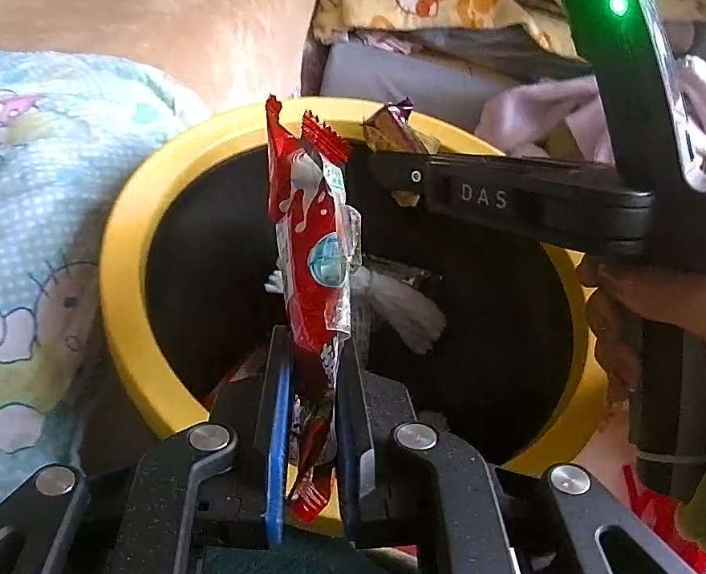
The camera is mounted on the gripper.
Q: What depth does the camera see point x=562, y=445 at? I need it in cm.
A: 19.6 centimeters
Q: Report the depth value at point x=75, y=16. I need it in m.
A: 0.415 meters
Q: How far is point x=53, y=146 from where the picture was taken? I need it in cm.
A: 25.3 centimeters
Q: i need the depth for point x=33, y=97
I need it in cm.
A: 26.9 centimeters
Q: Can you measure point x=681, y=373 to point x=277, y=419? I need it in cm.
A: 15.3 centimeters
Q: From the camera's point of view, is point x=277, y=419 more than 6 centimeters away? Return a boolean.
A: true
